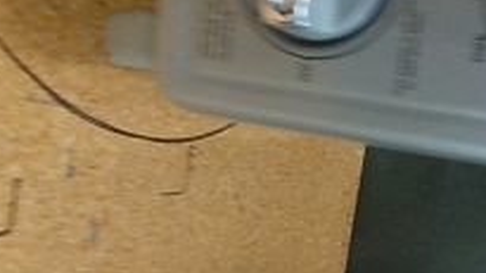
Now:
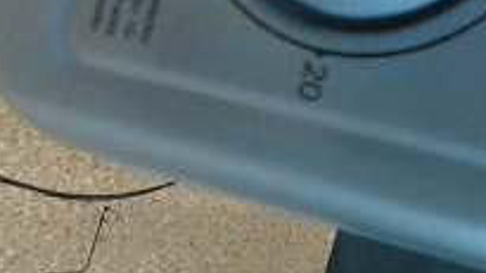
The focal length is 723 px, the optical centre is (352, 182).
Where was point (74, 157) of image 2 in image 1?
[168, 114]
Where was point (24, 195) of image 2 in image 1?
[142, 143]
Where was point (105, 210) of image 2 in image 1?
[191, 148]
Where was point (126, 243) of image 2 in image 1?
[207, 170]
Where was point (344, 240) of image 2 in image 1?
[372, 155]
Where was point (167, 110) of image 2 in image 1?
[242, 92]
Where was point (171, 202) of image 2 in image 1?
[234, 138]
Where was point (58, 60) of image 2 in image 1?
[188, 74]
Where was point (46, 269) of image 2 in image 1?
[160, 191]
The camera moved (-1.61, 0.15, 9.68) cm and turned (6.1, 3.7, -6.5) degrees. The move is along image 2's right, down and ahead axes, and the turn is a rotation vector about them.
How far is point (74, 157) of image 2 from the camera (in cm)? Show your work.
Match in image 1: (168, 114)
Lens distortion: small
Without the rotation = (168, 114) rotated by (-6.1, -3.7, 6.5) degrees = (123, 167)
Parallax in x = 123 − 74 = 49 px
Pixels from centre = 123 − 352 = -229 px
Depth = (focal length × move right − pixels from centre × move ahead) ÷ parallax = (723 × (-1.61) − (-229) × 9.68) ÷ 49 = (-1164.03 − (-2216.72)) ÷ 49 = 1052.69 ÷ 49 = 21.5 cm
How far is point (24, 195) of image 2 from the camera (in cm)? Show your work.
Match in image 1: (142, 143)
Lens distortion: small
Without the rotation = (142, 143) rotated by (-6.1, -3.7, 6.5) degrees = (92, 193)
Parallax in x = 92 − 24 = 68 px
Pixels from centre = 92 − 352 = -260 px
Depth = (focal length × move right − pixels from centre × move ahead) ÷ parallax = (723 × (-1.61) − (-260) × 9.68) ÷ 68 = (-1164.03 − (-2516.8)) ÷ 68 = 1352.77 ÷ 68 = 19.9 cm
